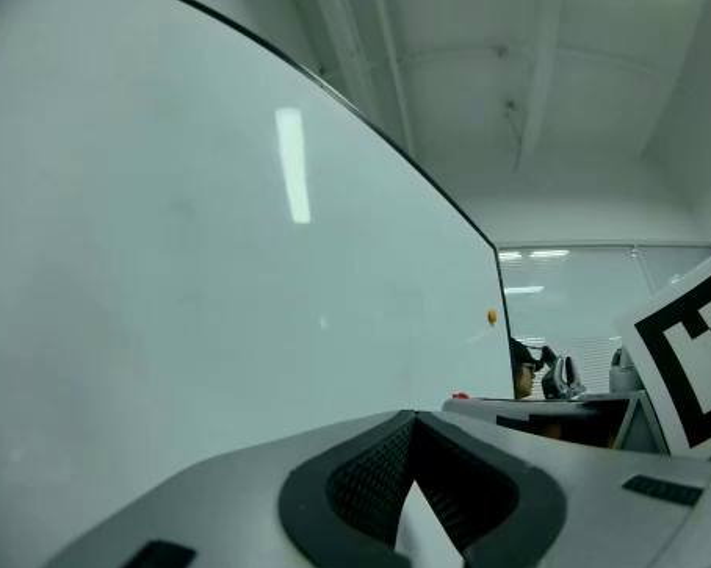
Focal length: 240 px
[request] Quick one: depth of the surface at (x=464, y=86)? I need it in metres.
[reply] The surface at (x=464, y=86) appears at a camera distance of 1.6 m.
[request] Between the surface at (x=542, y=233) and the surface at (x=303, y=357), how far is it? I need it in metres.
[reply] The distance of the surface at (x=303, y=357) from the surface at (x=542, y=233) is about 2.1 m.
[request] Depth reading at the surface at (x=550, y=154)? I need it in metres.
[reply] The range from the camera to the surface at (x=550, y=154) is 1.7 m.
